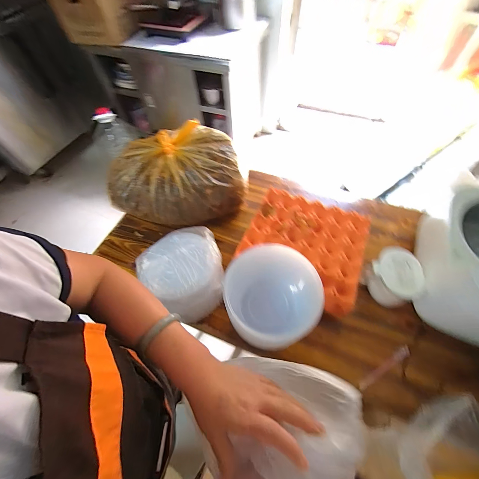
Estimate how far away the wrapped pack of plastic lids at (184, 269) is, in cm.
56.1
